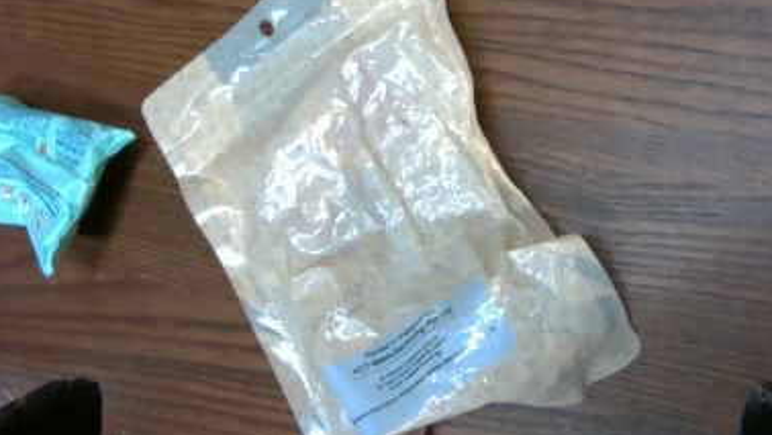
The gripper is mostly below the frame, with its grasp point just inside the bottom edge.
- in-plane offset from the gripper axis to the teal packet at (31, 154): 0.208 m to the left, 0.067 m down.
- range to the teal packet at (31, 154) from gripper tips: 0.336 m.
